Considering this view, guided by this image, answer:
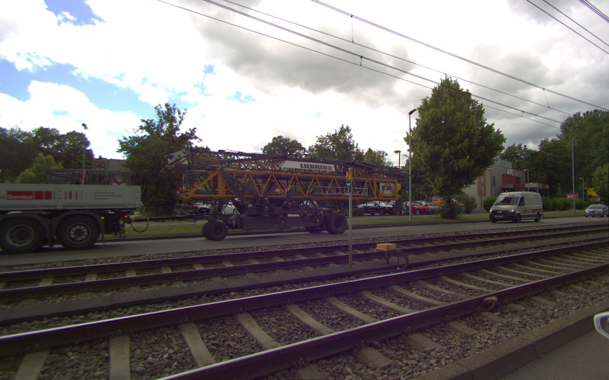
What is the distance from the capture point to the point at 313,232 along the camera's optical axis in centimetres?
1489

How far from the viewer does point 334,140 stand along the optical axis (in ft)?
93.2

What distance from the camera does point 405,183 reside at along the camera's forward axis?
19.4 meters

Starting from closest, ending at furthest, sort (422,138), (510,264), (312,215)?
(510,264) → (312,215) → (422,138)

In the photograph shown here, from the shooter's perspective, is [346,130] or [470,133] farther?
[346,130]

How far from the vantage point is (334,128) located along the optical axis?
30.3 metres

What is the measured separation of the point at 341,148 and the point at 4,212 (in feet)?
75.0

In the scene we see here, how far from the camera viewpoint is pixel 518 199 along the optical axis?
84.1 ft

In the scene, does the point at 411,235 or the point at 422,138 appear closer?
the point at 411,235

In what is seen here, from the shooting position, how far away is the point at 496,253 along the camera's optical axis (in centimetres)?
822

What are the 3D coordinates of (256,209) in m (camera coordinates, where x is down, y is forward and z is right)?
(0.76, 14.19, -2.27)

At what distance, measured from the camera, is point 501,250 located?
857cm

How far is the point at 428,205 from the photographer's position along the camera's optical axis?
3329 cm

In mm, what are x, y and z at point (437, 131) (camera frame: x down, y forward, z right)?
(-4756, 25401, 10669)

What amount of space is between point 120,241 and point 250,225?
5.17 m

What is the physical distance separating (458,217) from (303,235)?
61.8ft

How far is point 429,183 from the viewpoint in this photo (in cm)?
2604

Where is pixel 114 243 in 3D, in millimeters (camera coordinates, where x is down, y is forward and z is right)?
(1668, 10600, -6511)

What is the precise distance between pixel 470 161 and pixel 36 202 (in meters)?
25.5

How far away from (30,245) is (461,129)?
86.4 feet

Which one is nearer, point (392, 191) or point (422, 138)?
point (392, 191)

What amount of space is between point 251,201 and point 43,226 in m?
7.48

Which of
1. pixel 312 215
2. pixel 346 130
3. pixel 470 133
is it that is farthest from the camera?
pixel 346 130
